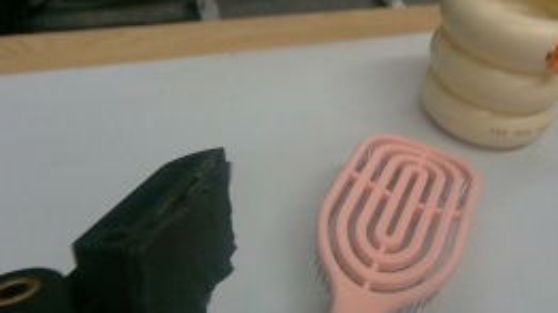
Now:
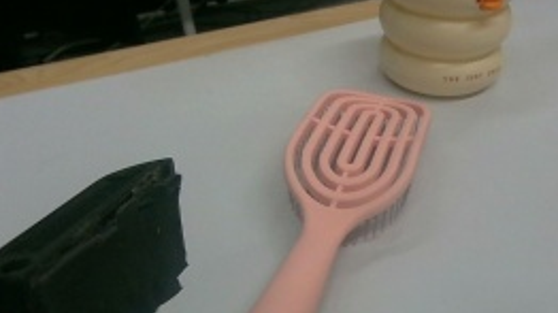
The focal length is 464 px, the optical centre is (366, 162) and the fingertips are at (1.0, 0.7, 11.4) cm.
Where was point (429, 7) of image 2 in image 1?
[490, 54]
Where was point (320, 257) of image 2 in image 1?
out of view
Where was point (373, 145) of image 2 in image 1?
[416, 216]
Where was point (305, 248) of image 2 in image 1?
out of view
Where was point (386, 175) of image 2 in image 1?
[428, 258]
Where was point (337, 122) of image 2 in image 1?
[378, 178]
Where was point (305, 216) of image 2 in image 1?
[335, 293]
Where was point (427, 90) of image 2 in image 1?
[468, 136]
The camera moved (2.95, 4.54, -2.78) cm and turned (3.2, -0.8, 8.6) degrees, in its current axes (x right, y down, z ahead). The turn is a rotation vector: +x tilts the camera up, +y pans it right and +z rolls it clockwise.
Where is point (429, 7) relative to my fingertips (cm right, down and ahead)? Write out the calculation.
Same point in image 1: (490, 54)
Lens distortion: small
Corrected for the turn = (490, 54) rotated by (-3.2, 0.8, -8.6) degrees = (480, 63)
Parallax in y = 63 − 7 = 56 px
Pixels from centre = 63 − 162 = -99 px
Depth = (focal length × move down − pixels from centre × move ahead) / parallax = (464 × 4.54 − (-99) × (-2.78)) / 56 = (2106.56 − 275.22) / 56 = 1831.34 / 56 = 32.7 cm
Right of the camera = (x − centre x) × depth / focal length = (429 − 366) × 32.7 / 464 = 4.4 cm
Down from the camera = (y − centre y) × depth / focal length = (7 − 162) × 32.7 / 464 = -10.9 cm
From the fingertips = (right, down, depth) − fingertips = (4.4, -10.9, 32.7) − (1.0, 0.7, 11.4) = (3.4, -11.6, 21.3) cm
Would closing now pinch that exact spot? no
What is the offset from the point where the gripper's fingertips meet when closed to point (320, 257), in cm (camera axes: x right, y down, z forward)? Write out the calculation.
Same point in image 1: out of view, so can't triangulate
Depth by eye ≈ 21.0 cm
Right of the camera = (x − centre x) × depth / focal length = (320 − 366) × 21.0 / 464 = -2.1 cm
Down from the camera = (y − centre y) × depth / focal length = (257 − 162) × 21.0 / 464 = 4.3 cm
From the fingertips = (right, down, depth) − fingertips = (-2.1, 4.3, 21.0) − (1.0, 0.7, 11.4) = (-3.1, 3.6, 9.6) cm
Would closing now pinch that exact spot? no
